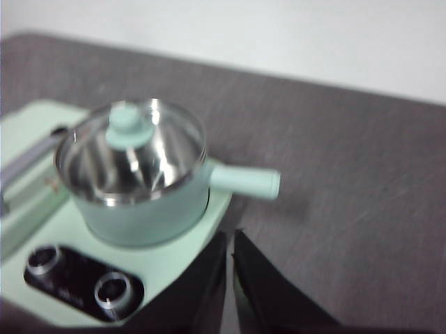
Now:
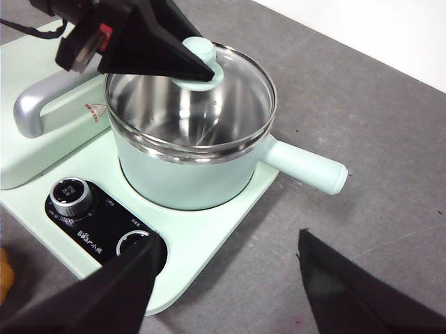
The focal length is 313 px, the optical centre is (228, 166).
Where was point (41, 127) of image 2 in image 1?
[7, 209]
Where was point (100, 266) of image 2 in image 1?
[84, 315]
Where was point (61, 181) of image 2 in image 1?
[34, 251]
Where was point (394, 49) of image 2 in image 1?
[311, 66]
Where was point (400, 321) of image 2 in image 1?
on the gripper
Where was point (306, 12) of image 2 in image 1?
[231, 55]
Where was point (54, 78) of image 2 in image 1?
[11, 162]
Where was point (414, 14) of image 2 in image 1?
[316, 34]
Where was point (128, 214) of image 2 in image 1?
[101, 263]
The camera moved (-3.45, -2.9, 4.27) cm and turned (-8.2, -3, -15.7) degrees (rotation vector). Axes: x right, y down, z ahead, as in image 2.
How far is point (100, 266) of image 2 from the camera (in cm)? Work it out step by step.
Match in image 1: (84, 315)
Lens distortion: small
Without the rotation = (84, 315) rotated by (8.2, 3, 15.7) degrees = (83, 223)
Shift in y = 223 − 266 = -43 px
Pixels from centre = 223 − 166 = 57 px
Depth = (focal length × move down − pixels from centre × move ahead) / shift = (313 × (-2.9) − 57 × 4.27) / (-43) = (-907.7 − 243.39) / (-43) = -1151.09 / (-43) = 26.8 cm
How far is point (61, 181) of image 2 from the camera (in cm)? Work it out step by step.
Match in image 1: (34, 251)
Lens distortion: small
Without the rotation = (34, 251) rotated by (8.2, 3, 15.7) degrees = (50, 153)
Shift in y = 153 − 181 = -28 px
Pixels from centre = 153 − 166 = -13 px
Depth = (focal length × move down − pixels from centre × move ahead) / shift = (313 × (-2.9) − (-13) × 4.27) / (-28) = (-907.7 − (-55.51)) / (-28) = -852.19 / (-28) = 30.4 cm
